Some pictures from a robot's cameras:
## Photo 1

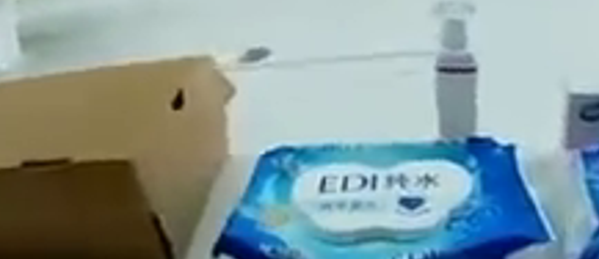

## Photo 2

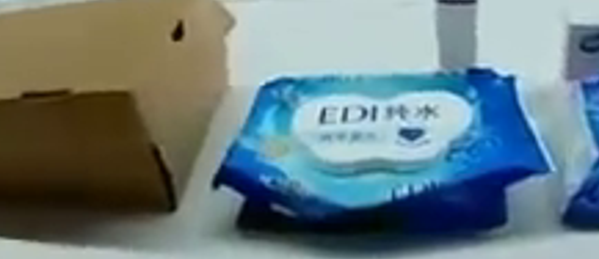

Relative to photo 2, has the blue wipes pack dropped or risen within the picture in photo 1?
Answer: dropped
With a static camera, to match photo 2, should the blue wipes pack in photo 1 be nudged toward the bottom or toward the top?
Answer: toward the top
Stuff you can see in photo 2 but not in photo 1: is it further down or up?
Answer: down
